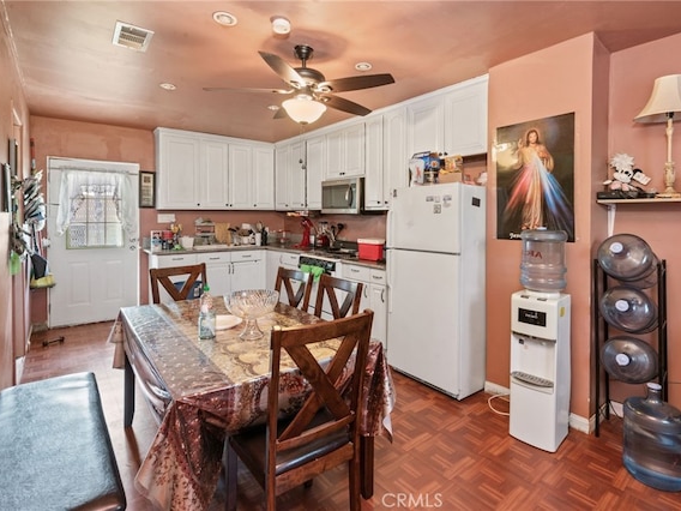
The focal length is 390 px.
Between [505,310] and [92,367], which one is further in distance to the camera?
[92,367]

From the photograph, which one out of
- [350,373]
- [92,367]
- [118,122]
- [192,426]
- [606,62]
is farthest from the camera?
[118,122]

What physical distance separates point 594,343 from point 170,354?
8.44 feet

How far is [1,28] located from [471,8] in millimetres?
2661

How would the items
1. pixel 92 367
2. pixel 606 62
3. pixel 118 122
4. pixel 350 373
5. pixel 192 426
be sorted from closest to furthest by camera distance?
pixel 192 426 < pixel 350 373 < pixel 606 62 < pixel 92 367 < pixel 118 122

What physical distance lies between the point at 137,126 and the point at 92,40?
258cm

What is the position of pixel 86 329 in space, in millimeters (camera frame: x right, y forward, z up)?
(-3098, 4872, -904)

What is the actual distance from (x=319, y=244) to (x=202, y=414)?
4018 mm

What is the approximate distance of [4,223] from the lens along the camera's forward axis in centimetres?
223

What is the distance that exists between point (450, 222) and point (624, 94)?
56.0 inches

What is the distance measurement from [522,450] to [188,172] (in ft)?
16.0

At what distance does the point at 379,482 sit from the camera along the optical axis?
205 centimetres

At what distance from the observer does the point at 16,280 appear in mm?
3047

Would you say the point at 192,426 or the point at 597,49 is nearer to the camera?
the point at 192,426

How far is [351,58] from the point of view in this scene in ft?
9.08

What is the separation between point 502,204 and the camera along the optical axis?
9.60 ft

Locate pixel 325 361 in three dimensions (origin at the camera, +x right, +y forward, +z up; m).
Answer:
(-0.06, 1.68, -0.46)

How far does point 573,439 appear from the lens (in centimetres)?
243

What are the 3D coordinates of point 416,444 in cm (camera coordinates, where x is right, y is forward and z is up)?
(48, 239, -118)

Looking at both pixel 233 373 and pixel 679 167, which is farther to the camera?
pixel 679 167

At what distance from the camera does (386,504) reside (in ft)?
6.20

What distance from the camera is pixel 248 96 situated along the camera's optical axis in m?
3.68

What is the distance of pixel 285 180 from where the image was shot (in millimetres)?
5702
